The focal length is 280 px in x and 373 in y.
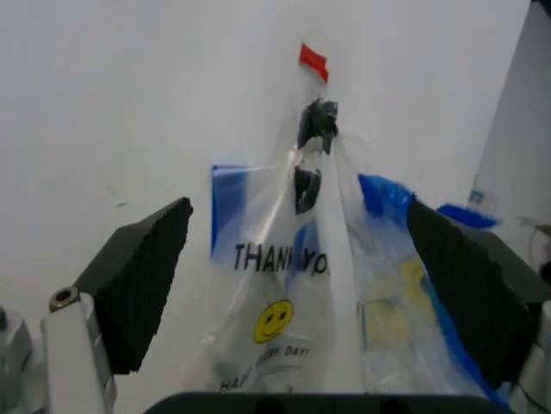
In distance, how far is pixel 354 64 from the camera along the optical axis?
1.589ft

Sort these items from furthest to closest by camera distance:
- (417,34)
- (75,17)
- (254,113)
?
(417,34) > (254,113) > (75,17)

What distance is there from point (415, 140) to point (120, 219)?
1.804 ft

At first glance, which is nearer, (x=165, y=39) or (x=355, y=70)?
(x=165, y=39)

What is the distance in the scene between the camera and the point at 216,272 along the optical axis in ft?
1.415

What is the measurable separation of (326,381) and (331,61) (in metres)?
0.473

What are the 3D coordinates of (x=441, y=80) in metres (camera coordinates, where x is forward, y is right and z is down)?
(0.572, 0.345, -0.199)

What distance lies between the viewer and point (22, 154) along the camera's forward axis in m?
0.327

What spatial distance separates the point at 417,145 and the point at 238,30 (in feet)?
1.320

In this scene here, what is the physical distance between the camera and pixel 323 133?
451 millimetres

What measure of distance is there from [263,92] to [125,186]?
0.222m

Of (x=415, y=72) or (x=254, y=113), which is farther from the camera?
(x=415, y=72)

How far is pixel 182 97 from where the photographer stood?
38.5 cm

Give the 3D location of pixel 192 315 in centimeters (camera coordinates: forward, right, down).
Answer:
(43.9, -12.8, 12.4)

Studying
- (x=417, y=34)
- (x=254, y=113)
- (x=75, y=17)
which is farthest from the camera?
(x=417, y=34)

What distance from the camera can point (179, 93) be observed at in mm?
383

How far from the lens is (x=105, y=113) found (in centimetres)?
35.3

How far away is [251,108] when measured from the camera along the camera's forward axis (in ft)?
1.400

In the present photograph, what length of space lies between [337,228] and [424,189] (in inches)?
9.08

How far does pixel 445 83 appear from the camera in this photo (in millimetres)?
579

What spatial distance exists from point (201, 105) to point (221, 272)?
18.7 centimetres

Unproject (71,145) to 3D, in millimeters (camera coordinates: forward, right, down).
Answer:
(344, -252, -60)

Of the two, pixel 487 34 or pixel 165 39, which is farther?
pixel 487 34
